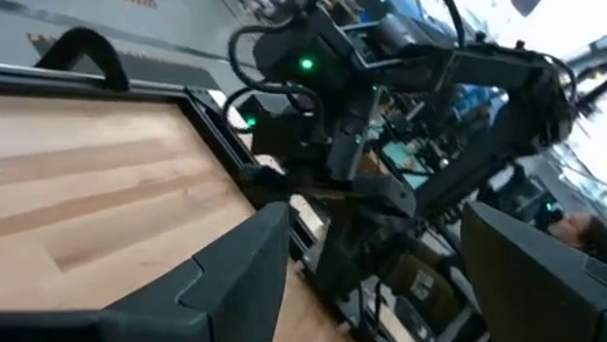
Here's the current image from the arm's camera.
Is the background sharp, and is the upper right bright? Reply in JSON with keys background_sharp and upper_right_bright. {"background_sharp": false, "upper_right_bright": true}
The point at (67, 230) is how far from the table @ (308, 331) (millimeters)? A rough figure will do. Just the number. 316
whether the point at (138, 263) is farther from the viewer than the point at (33, 319)
Answer yes or no. Yes
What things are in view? A wooden tabletop, a black robot arm with cables, dark gripper fingers, a person at the right edge and a cluttered background are in view.
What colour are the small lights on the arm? The small lights are green.
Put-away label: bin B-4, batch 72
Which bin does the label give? Bin B-4
From the camera's point of view, is the table @ (308, 331) more than 300 millimetres away? Answer yes or no. Yes
how far away is the point at (598, 156) from the camera in this shot
Give it in millimeters. A rough figure will do. Just the number. 4358
